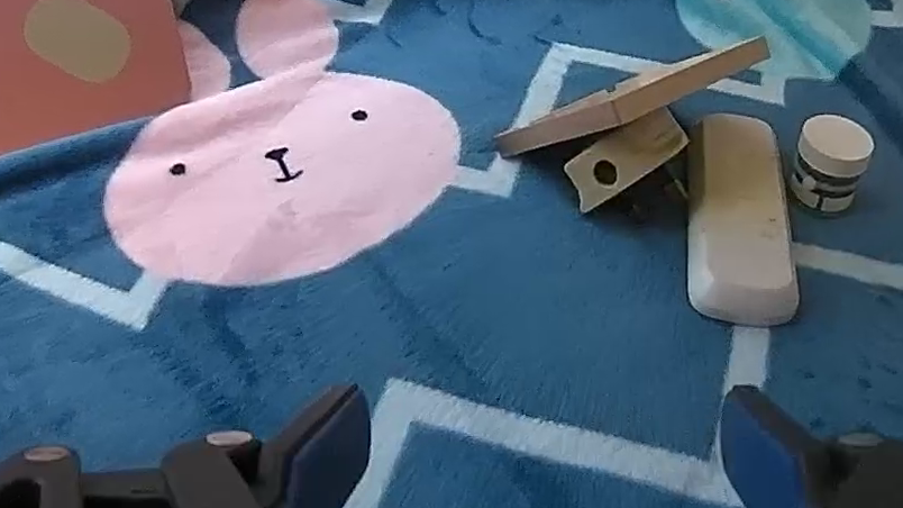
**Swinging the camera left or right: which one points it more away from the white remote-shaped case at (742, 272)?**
left

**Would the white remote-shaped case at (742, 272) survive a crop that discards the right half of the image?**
no

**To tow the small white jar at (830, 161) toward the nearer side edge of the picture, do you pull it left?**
no

